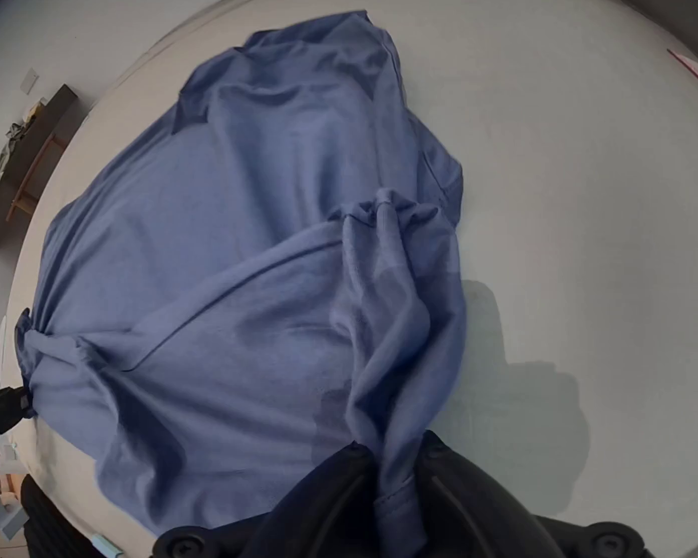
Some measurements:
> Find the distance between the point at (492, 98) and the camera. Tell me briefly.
It's 16.7 cm away.
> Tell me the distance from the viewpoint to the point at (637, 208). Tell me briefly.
Estimated at 11.4 cm.
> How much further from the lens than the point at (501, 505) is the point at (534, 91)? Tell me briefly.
I'd say 11.1 cm.
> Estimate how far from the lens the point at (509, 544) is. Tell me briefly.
Depth: 3.6 cm.
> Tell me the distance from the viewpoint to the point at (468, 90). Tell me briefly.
It's 17.6 cm away.
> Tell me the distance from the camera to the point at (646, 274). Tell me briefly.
10.3 cm, roughly.
